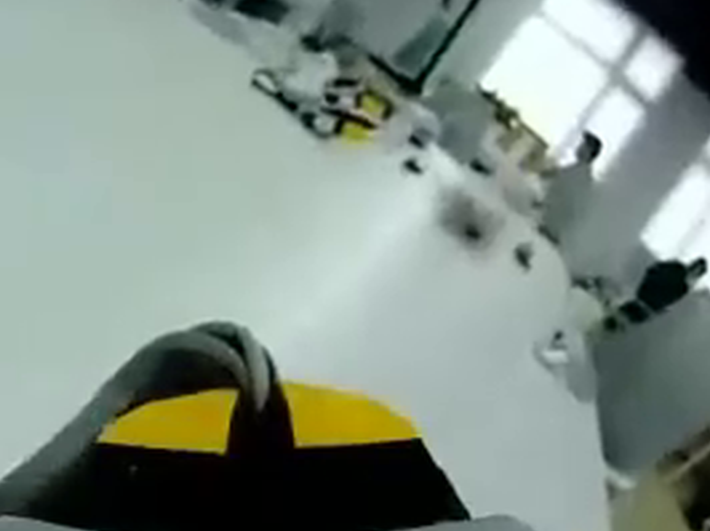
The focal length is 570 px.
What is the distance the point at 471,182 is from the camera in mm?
1081

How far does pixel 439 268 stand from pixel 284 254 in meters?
0.34

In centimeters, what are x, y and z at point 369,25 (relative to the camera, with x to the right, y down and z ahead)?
(19.0, -230.1, 515.9)

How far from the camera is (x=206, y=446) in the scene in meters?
0.09

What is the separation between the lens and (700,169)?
493.1 centimetres

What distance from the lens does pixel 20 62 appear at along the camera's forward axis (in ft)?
1.47

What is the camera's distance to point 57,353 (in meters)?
0.27

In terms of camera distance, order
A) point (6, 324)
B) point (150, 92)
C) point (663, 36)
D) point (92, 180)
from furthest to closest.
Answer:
1. point (663, 36)
2. point (150, 92)
3. point (92, 180)
4. point (6, 324)

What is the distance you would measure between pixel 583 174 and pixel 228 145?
420.9 cm

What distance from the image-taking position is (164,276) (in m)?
0.38

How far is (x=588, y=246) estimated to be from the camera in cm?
532.7

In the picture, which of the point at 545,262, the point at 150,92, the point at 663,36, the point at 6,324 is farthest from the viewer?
the point at 663,36

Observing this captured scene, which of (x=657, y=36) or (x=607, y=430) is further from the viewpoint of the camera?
(x=657, y=36)

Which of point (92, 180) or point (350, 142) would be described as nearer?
point (92, 180)

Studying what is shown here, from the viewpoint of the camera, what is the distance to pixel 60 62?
1.667 ft

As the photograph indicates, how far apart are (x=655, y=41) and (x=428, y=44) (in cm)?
410.8

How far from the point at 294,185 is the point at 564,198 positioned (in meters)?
4.04

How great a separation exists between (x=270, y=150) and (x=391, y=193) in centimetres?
28.3

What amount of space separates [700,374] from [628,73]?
4879mm

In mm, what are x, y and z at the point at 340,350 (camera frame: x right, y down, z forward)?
(-11, 71, 469)

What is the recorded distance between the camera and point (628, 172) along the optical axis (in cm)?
508.5

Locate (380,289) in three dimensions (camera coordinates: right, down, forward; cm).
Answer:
(2.8, 2.7, 62.1)

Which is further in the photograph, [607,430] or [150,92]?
[607,430]
